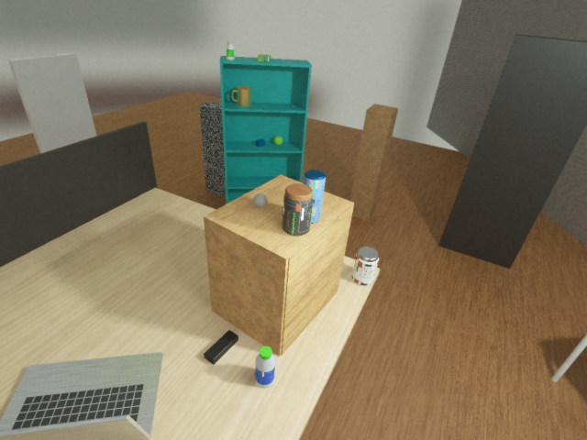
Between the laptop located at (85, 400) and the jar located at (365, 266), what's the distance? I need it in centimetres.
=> about 87.0 cm
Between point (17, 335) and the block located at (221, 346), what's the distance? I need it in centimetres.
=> about 57.9 cm
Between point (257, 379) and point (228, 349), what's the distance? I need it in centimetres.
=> about 13.8 cm
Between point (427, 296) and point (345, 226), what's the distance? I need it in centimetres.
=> about 168.6 cm
